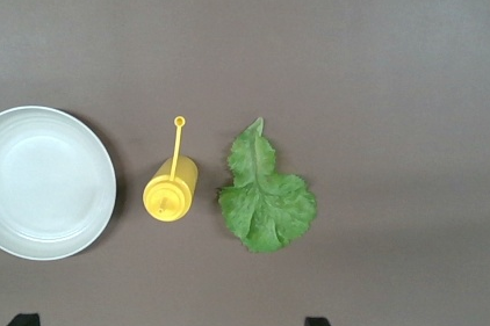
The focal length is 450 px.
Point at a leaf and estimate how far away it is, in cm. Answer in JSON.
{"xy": [268, 205], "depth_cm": 57.3}
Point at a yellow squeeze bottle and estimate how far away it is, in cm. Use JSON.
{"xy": [168, 192], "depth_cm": 43.0}
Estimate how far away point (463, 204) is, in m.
0.579
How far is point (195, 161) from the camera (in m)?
0.579
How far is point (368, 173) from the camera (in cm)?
57.6
